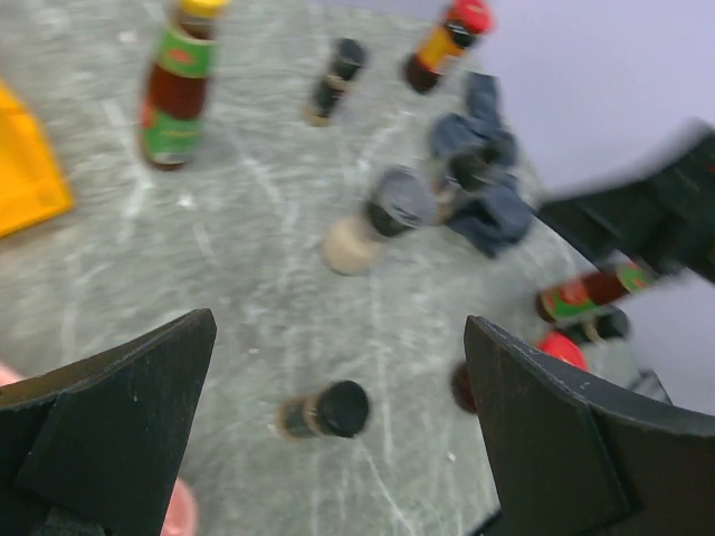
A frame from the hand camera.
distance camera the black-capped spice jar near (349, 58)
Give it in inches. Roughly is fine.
18 inches from the camera.
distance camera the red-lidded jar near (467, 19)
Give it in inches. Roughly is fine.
23 inches from the camera.
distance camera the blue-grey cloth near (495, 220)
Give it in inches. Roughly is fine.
23 inches from the camera.
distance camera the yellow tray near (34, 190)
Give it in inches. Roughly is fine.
13 inches from the camera.
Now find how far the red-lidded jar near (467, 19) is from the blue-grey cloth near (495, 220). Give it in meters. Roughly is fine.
0.27 meters or so.
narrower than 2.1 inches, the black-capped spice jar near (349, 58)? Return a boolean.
True
